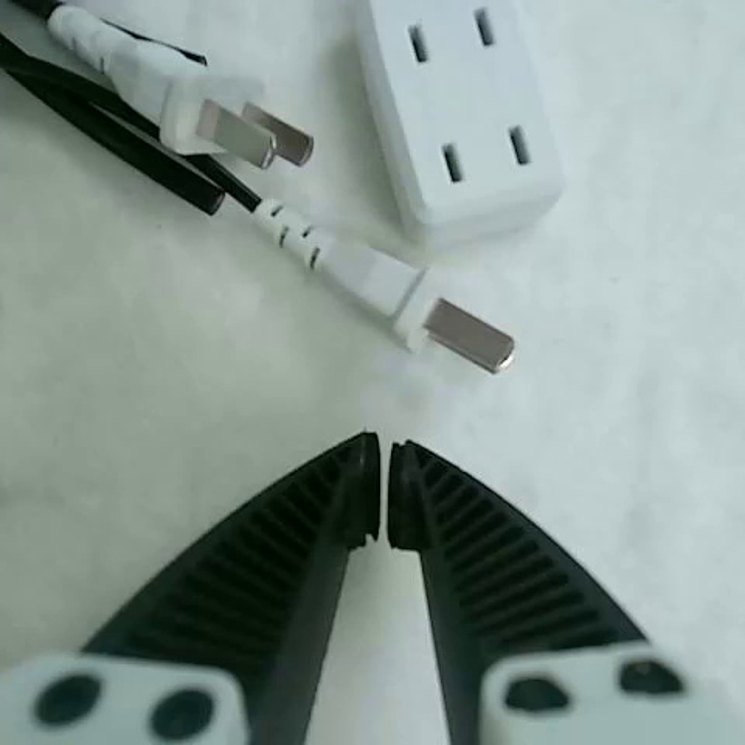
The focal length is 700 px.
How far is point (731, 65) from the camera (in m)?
0.15
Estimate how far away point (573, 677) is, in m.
0.08
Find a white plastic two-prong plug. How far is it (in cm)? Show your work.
Location: (204, 112)
Edge pixels: (87, 63), (309, 153)
Size in the image = √((309 − 87)² + (153 − 63)²) = 240 px
True size ≈ 4.7 cm
Depth = focal length × true size ÷ size in the image = 700 × 4.7 ÷ 240 = 13.7 cm
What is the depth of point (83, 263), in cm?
13.9
